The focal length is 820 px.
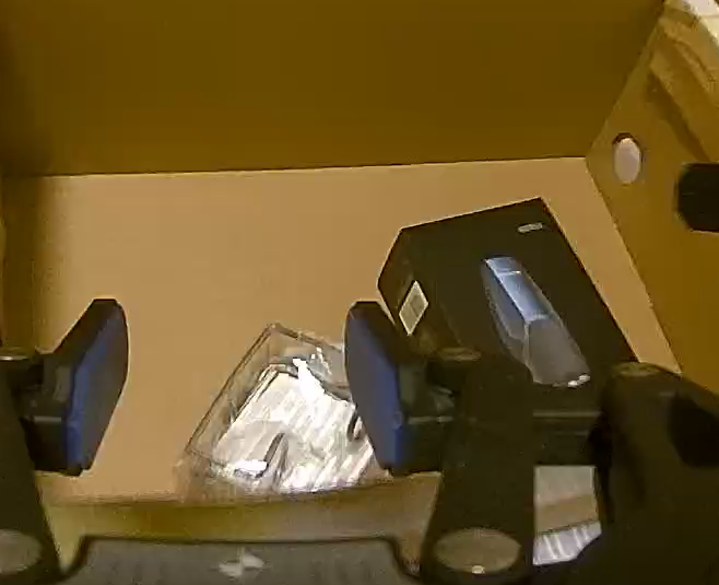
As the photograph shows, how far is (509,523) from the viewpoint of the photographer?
2.83 inches

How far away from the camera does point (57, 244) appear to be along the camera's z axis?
36.4cm

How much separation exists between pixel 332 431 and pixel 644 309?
0.210 m

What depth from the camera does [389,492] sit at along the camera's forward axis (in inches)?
8.16

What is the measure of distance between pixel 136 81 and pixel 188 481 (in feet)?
0.572

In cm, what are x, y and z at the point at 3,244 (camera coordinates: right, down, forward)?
(-15.0, -1.7, 32.4)

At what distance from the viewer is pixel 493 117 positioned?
1.393 ft

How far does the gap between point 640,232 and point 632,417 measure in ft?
1.198

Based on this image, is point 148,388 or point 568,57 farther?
point 568,57

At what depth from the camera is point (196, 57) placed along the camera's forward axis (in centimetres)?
34.0

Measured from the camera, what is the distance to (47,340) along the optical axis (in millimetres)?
338

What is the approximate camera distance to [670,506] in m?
0.071

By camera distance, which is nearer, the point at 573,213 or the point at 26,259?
the point at 26,259

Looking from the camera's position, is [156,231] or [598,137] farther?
[598,137]

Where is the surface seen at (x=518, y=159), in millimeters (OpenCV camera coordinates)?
(92, -74, 461)

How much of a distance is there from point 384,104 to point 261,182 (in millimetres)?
74

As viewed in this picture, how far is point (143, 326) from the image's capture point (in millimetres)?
354

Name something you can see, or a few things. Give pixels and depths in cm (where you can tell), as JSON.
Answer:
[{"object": "clear pack", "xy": [280, 418]}, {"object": "black box", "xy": [504, 303], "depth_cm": 34.7}, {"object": "carton", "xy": [318, 71], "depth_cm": 36.5}]
